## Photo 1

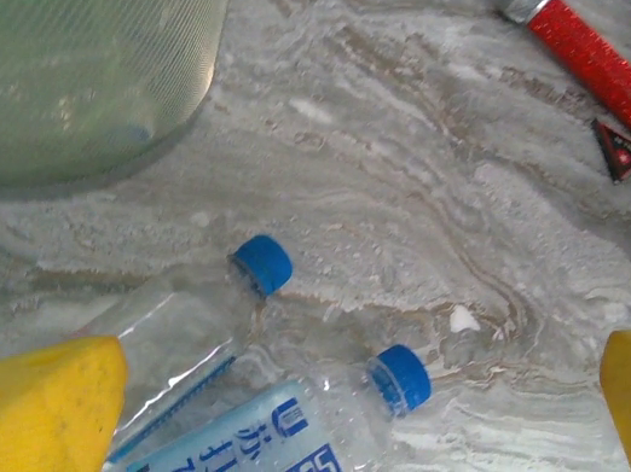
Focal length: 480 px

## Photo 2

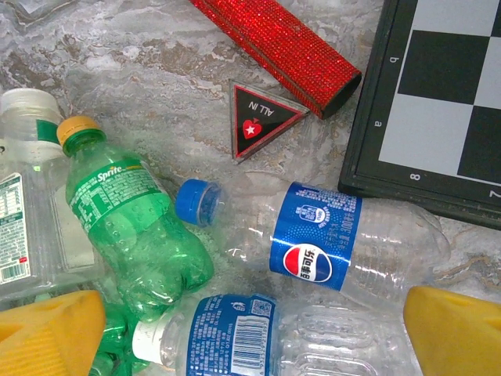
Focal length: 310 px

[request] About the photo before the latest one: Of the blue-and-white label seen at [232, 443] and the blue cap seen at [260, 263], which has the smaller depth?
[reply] The blue-and-white label.
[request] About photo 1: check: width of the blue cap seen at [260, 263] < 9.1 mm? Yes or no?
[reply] No.
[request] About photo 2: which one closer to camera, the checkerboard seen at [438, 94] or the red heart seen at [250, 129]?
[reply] The checkerboard.
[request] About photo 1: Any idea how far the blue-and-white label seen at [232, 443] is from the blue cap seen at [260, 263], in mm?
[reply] 83 mm.
